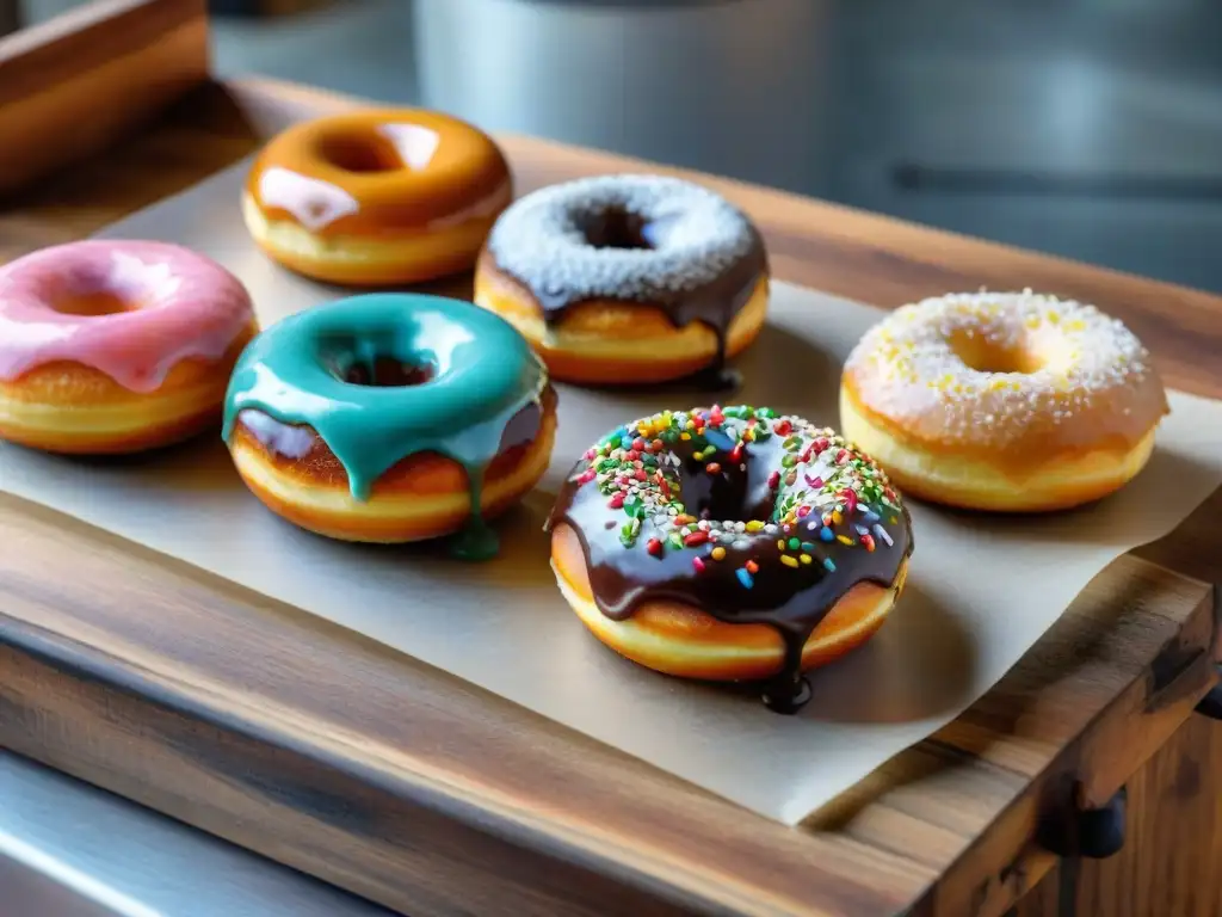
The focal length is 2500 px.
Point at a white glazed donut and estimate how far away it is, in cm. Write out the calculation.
Position in the image: (1003, 400)
Endpoints: (841, 391), (1166, 412)
Size in pixels = √((1166 - 841)² + (412 - 391)²) = 326 px
Real size ≈ 9.0 cm
Distance = focal length · real size / size in pixels = 2500 · 9.0 / 326 = 69.0 cm
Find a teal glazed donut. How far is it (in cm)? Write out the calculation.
Position in the image: (392, 418)
Endpoints: (224, 413), (553, 425)
Size in pixels = √((553 - 224)² + (425 - 413)²) = 329 px
Real size ≈ 8.8 cm
Distance = focal length · real size / size in pixels = 2500 · 8.8 / 329 = 66.9 cm
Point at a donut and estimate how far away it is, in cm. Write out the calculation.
Position in the image: (729, 546)
Endpoints: (547, 527), (906, 567)
Size in pixels = √((906 - 547)² + (567 - 527)²) = 361 px
Real size ≈ 9.0 cm
Distance = focal length · real size / size in pixels = 2500 · 9.0 / 361 = 62.3 cm
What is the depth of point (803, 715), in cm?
61.1
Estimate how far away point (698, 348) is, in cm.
74.5
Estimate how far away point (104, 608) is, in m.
0.643
